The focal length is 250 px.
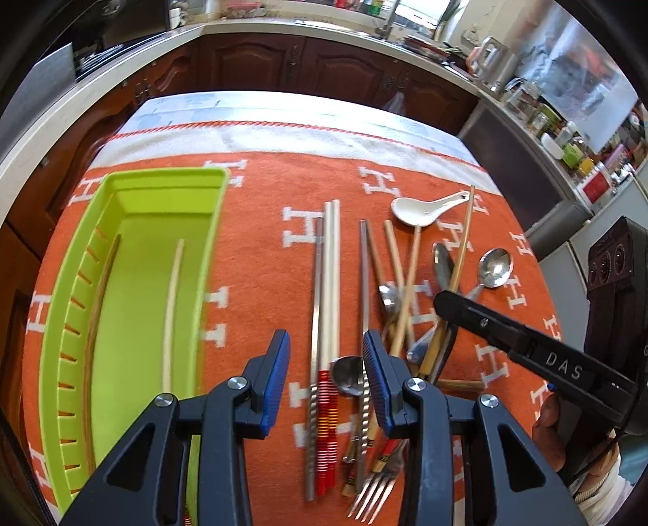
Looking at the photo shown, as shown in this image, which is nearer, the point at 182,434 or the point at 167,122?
the point at 182,434

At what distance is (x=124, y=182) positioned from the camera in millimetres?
149

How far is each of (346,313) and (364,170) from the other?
0.180m

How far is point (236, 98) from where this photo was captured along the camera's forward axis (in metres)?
0.317

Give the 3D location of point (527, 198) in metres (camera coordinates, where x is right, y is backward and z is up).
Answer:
(0.670, -0.580, 0.251)

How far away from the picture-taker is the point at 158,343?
0.139m

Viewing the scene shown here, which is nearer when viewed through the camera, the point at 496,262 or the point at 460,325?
the point at 460,325

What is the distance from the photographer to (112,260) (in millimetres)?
153

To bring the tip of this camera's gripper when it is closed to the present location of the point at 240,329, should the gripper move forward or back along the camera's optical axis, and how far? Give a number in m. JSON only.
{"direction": "forward", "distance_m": 0.031}

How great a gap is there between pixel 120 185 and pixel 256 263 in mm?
144

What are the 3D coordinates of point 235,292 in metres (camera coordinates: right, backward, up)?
(-0.063, -0.173, -0.013)

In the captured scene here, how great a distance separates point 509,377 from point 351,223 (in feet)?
0.765

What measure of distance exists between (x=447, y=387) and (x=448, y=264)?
106 mm

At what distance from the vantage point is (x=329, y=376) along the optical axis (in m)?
0.155

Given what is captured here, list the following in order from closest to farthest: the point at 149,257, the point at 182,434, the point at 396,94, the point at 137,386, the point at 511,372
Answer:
the point at 182,434, the point at 137,386, the point at 149,257, the point at 511,372, the point at 396,94

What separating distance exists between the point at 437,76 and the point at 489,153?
1.202 feet

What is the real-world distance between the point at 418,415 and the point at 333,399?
9.5cm

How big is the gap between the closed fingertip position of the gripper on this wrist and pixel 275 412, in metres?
0.056

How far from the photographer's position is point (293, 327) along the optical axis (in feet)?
0.562

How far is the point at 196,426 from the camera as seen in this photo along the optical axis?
64mm

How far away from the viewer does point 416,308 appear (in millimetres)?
202

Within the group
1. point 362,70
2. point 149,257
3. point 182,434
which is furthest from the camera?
point 362,70

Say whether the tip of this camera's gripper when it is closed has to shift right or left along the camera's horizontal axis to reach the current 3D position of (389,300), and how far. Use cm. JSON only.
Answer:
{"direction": "right", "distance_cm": 5.2}

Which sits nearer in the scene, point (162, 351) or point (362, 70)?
point (162, 351)

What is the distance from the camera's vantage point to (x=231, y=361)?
0.149 m

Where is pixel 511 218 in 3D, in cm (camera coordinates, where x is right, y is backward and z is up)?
(33.3, -33.9, 10.0)

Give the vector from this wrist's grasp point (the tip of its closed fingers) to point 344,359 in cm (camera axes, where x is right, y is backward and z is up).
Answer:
(1.5, -2.9, -2.1)
